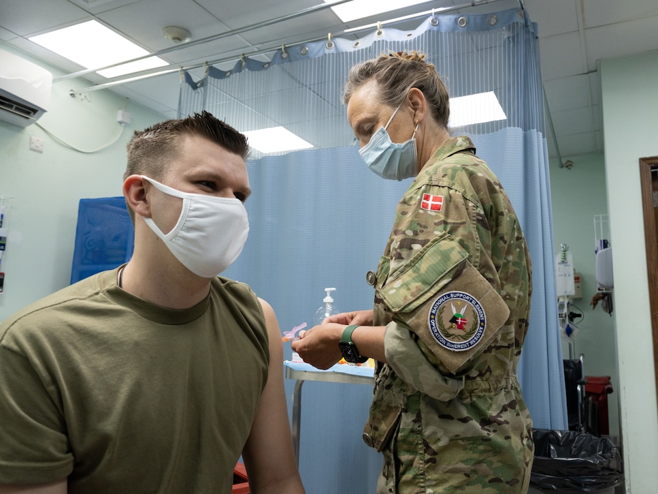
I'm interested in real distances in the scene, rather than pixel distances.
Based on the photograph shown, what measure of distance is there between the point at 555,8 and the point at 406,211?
2.40 meters

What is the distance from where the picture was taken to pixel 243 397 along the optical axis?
94 centimetres

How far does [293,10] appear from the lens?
9.75ft

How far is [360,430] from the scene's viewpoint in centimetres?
244

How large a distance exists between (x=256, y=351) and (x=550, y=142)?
182 inches

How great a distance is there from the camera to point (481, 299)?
89cm

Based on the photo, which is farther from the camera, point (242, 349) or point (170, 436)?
point (242, 349)

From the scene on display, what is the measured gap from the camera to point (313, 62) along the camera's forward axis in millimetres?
2783

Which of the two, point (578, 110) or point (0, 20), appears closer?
point (0, 20)

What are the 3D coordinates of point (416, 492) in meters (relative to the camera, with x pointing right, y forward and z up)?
(0.16, 0.93, -0.44)

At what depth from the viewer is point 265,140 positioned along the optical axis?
289 cm

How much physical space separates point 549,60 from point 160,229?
3184mm

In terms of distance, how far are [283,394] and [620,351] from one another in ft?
8.86

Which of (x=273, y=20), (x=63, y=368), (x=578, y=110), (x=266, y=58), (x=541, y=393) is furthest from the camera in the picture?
(x=578, y=110)

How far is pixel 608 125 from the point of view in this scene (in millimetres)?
3226

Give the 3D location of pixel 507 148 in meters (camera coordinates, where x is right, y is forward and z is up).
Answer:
(0.78, 2.25, 0.43)

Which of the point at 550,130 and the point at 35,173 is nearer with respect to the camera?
the point at 35,173

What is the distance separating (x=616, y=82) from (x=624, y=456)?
2271 millimetres

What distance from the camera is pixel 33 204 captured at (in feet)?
12.2

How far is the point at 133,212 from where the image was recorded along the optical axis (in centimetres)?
99

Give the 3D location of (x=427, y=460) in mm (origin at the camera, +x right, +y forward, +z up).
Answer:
(178, 934, -386)

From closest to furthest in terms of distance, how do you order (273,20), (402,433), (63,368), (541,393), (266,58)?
(63,368) → (402,433) → (541,393) → (273,20) → (266,58)

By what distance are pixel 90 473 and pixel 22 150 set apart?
11.7 feet
